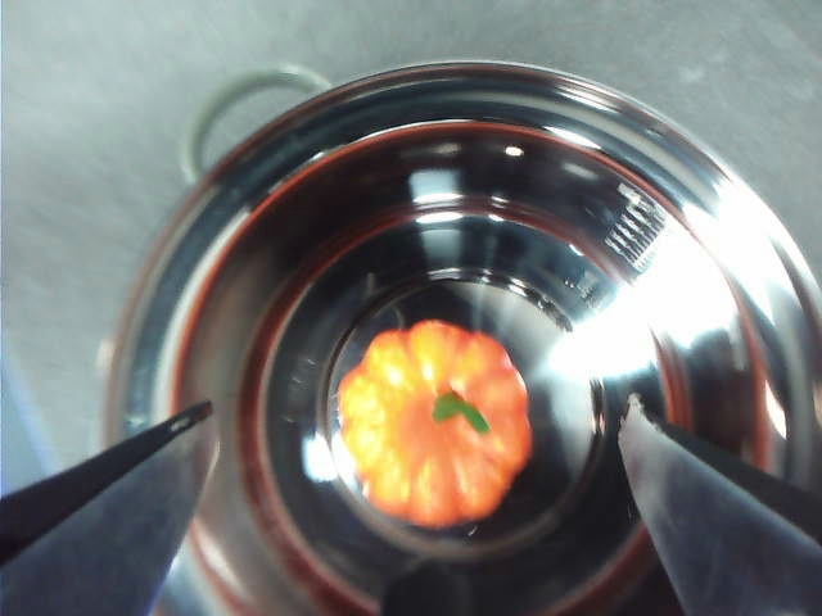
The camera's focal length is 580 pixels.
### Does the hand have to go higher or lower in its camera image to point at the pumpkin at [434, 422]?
down

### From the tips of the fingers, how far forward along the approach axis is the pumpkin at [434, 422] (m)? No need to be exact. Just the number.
0.08

